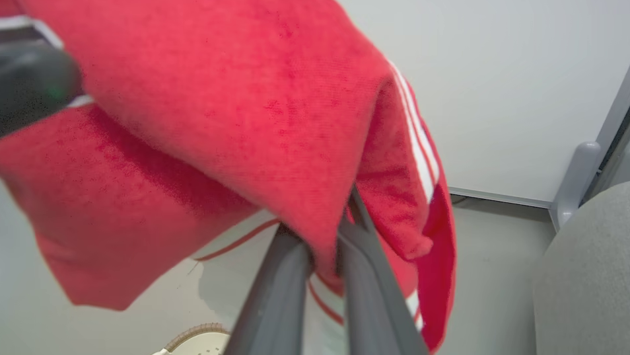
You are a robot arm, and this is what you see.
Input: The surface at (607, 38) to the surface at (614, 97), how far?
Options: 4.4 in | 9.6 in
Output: 4.4 in
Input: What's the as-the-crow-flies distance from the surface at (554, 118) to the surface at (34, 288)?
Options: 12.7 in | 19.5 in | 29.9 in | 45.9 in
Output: 45.9 in
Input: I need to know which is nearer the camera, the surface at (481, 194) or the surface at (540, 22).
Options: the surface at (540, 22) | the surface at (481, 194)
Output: the surface at (540, 22)
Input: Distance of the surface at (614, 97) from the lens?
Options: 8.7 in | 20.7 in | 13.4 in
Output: 20.7 in
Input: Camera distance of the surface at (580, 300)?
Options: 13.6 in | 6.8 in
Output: 13.6 in
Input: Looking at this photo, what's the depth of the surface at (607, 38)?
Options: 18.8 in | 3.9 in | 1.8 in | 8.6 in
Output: 18.8 in
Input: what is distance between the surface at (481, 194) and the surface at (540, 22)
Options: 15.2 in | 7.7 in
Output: 15.2 in
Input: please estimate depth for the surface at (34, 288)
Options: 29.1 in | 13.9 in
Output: 29.1 in
